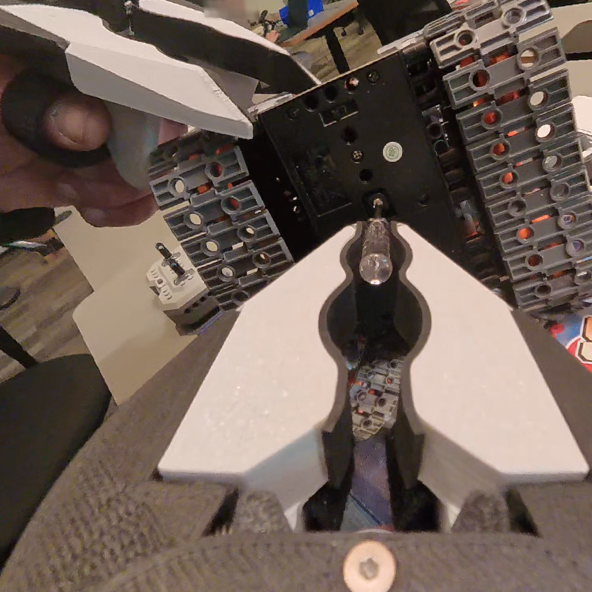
| the spot at pixel <581, 359> camera distance | 16cm. |
| depth excess of the spot at pixel <316, 62> over the spot at pixel <92, 267> | 374cm. |
| the spot at pixel <55, 468> depth value | 114cm. |
| the spot at pixel <505, 498> distance from viewpoint | 6cm. |
| farther from camera (the spot at pixel <119, 391> vs the spot at pixel <73, 403>) | The spot at pixel <73, 403>. |
| dist the spot at pixel <73, 403> to the spot at pixel <119, 391> | 97cm. |
